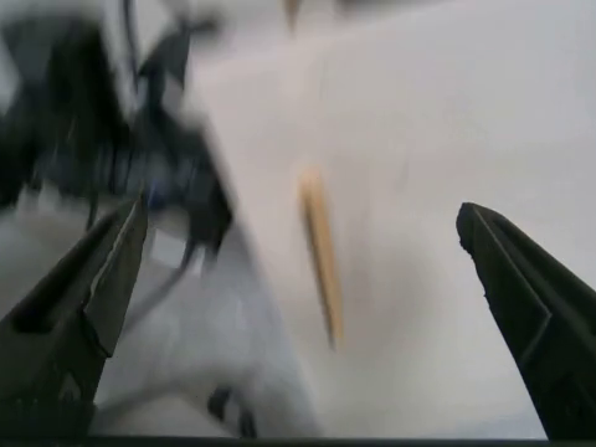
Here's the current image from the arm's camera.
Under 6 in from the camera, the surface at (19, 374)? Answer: Yes
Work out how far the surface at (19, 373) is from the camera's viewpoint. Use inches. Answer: 2.4 in
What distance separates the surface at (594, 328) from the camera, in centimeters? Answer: 8.0 cm
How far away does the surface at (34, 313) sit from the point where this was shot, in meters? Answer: 0.073 m
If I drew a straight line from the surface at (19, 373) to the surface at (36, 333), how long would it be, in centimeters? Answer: 1.0 cm
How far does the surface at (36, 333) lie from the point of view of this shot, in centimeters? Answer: 7.1 cm
